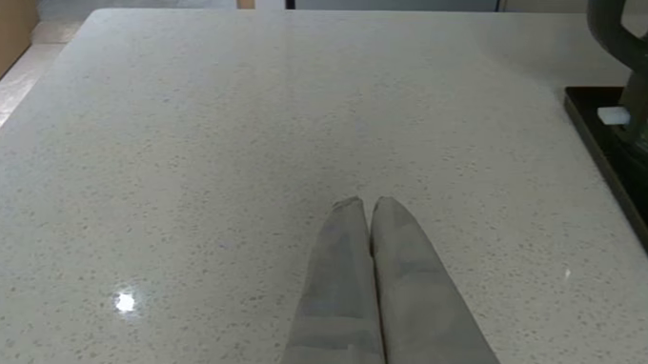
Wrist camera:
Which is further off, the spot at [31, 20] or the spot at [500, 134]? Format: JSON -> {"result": "spot at [31, 20]"}
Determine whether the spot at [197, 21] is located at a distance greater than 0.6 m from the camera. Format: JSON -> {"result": true}
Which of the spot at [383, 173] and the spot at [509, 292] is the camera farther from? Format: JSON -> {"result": "spot at [383, 173]"}
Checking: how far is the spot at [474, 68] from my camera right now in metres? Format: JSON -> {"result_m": 0.632}
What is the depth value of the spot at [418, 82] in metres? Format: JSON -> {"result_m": 0.608}
